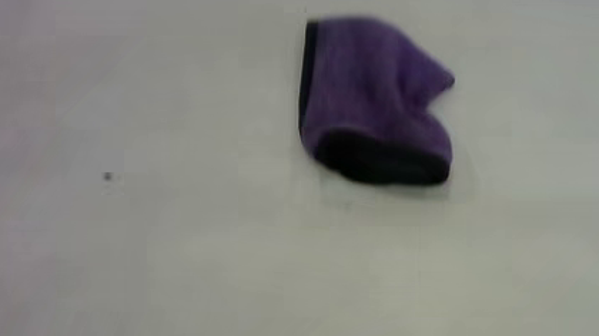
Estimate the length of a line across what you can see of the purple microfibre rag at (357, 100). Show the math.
Physical span ≈ 8.5 cm
Opposite edges: (300, 98), (429, 103)
Span in the image = √((429 − 300)² + (103 − 98)²) = 129 px
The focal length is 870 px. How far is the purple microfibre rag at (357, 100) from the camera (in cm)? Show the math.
Depth = focal length × physical span ÷ span in the image = 870 × 8.5 ÷ 129 = 57.3 cm
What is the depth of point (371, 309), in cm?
51.1
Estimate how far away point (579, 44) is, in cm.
60.3
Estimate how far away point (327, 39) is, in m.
0.590
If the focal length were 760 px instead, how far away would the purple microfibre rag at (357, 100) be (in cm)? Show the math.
Depth = focal length × physical span ÷ span in the image = 760 × 8.5 ÷ 129 = 50.1 cm
